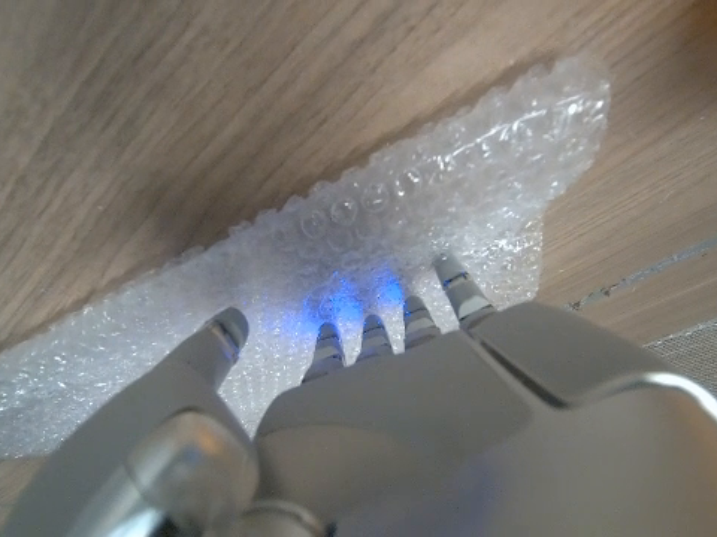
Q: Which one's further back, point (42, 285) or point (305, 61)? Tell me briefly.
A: Point (42, 285) is more distant.
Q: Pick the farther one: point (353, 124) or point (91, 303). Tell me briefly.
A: Point (91, 303), it's more distant.
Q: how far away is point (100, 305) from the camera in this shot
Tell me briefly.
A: Looks like 14.8 cm.
